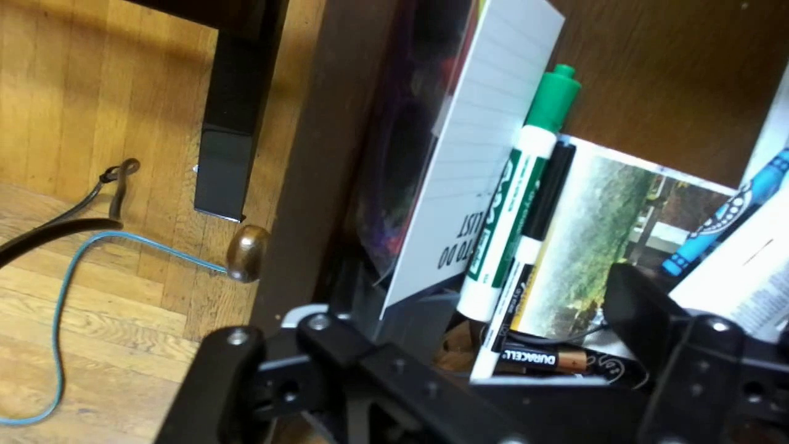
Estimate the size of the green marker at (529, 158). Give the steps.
Real size ≈ 12.1 cm
Opposite edges: (469, 317), (566, 65)
Apparent size = √((566 − 469)² + (317 − 65)²) = 270 px
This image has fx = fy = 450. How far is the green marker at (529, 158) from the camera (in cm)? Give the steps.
Distance from the camera = focal length × real size ÷ apparent size = 450 × 12.1 ÷ 270 = 20.2 cm
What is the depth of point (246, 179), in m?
0.661
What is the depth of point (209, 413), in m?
0.084
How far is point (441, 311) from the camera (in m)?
0.215
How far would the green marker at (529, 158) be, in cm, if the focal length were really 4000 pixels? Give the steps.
Distance from the camera = focal length × real size ÷ apparent size = 4000 × 12.1 ÷ 270 = 179.3 cm
